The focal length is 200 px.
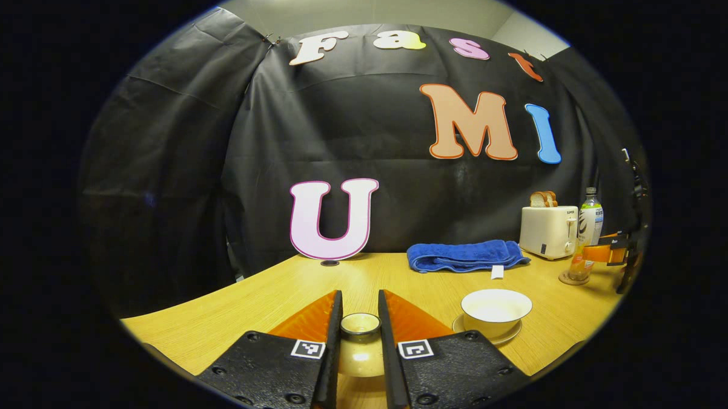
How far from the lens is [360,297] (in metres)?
0.298

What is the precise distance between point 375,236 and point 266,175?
445mm

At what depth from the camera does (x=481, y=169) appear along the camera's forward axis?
0.535m

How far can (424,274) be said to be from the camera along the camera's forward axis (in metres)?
0.405

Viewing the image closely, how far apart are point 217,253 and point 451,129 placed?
0.905 meters

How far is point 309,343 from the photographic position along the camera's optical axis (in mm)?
61

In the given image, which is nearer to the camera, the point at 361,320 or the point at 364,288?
the point at 361,320

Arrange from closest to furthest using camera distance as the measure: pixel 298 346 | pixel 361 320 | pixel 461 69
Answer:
1. pixel 298 346
2. pixel 361 320
3. pixel 461 69

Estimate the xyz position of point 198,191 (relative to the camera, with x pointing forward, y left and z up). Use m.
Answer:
(0.445, 0.517, 0.047)

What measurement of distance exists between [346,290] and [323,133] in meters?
0.574

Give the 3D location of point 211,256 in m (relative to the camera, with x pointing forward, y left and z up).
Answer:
(0.470, 0.502, -0.196)

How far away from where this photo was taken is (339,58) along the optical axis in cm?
60.0

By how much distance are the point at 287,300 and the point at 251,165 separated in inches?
20.94

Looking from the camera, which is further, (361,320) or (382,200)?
(382,200)

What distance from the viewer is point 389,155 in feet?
1.981

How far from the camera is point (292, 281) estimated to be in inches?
13.72

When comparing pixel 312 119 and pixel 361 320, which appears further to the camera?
pixel 312 119

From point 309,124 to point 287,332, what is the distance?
71.9cm

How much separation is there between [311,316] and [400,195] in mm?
541

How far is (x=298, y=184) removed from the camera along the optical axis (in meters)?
0.643

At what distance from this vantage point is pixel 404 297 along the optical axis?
0.963 feet

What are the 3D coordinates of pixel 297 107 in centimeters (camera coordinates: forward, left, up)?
(63.9, 25.7, 42.9)

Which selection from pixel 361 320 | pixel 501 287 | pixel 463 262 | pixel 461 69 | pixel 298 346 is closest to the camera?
pixel 298 346
